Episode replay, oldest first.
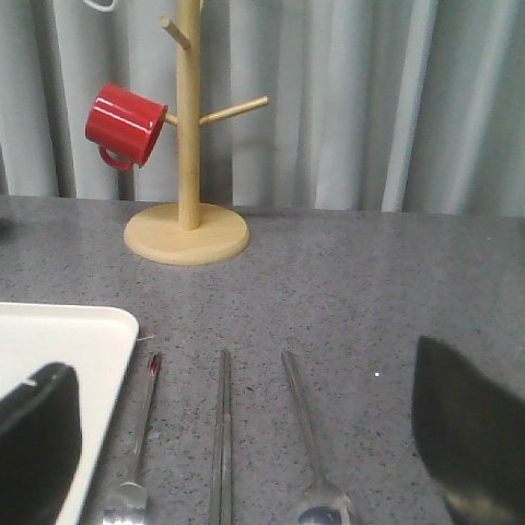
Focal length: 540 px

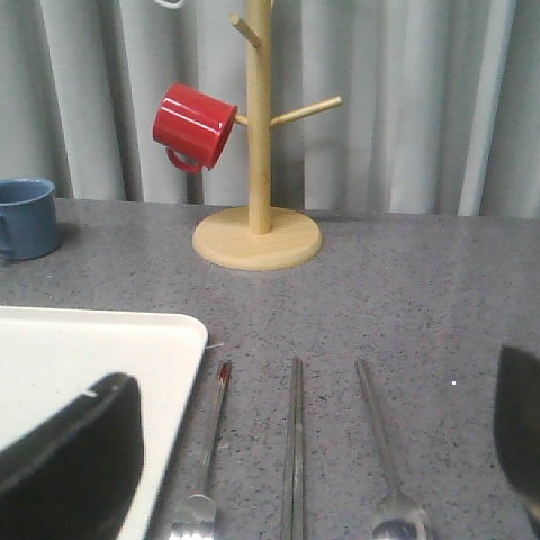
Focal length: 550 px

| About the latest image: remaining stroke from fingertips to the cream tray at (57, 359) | 11.3 inches |
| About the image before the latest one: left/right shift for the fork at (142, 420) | left: 2.9 inches |
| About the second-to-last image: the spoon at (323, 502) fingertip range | 10.1 inches |
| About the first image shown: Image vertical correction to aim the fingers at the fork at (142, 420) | down |
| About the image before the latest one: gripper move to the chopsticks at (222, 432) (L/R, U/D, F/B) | left: 0.6 inches / down: 7.2 inches / forward: 8.4 inches |
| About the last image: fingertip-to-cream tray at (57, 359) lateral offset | left: 8.1 inches |
